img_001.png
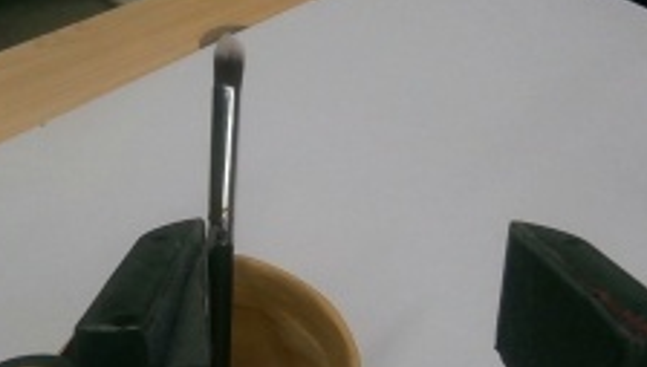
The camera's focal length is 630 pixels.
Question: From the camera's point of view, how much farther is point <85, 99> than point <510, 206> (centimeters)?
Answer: approximately 5.0 cm

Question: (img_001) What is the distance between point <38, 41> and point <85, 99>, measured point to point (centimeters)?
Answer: approximately 6.7 cm

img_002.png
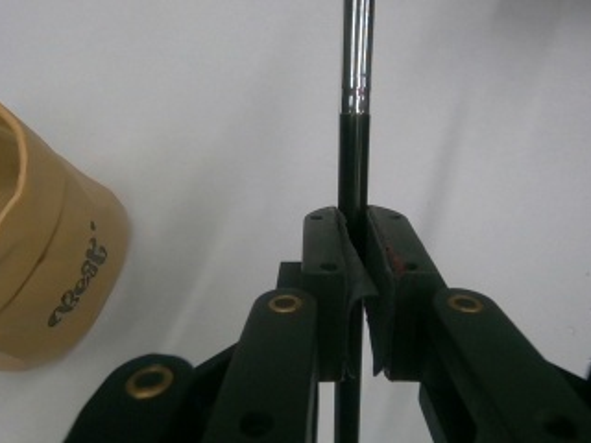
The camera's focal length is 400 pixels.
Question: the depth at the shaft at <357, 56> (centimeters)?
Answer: approximately 8.5 cm

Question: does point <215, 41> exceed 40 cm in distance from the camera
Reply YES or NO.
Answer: NO

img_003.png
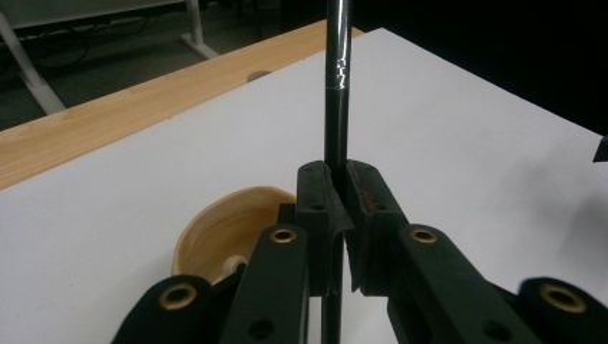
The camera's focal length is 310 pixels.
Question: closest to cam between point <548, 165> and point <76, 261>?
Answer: point <76, 261>

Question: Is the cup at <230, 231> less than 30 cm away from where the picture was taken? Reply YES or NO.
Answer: YES

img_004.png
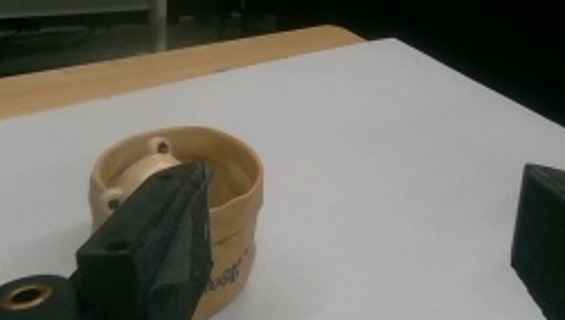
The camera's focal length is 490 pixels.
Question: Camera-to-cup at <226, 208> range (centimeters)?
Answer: approximately 21.6 cm

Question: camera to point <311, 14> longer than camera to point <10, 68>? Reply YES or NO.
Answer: NO

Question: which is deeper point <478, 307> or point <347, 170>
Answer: point <347, 170>

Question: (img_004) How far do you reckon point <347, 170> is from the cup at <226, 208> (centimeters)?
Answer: approximately 18.8 cm

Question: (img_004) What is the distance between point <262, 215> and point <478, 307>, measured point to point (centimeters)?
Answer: approximately 14.9 cm

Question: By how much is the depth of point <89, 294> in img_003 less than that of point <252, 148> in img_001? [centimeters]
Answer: 11.8 cm

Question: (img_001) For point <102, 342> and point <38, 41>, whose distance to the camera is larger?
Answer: point <38, 41>

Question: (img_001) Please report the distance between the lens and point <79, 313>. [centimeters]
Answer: approximately 23.6 cm

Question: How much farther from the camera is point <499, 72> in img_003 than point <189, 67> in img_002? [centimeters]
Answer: 42.1 cm

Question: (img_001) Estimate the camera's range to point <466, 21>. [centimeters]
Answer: approximately 43.2 cm

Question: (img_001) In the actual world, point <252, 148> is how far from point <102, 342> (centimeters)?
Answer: approximately 25.4 cm

